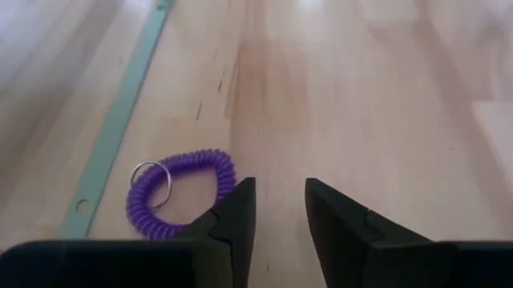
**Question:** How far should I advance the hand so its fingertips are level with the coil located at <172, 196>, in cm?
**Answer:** About 1.6 centimeters, forward only.

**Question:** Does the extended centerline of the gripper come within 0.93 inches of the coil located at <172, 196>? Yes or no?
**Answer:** no

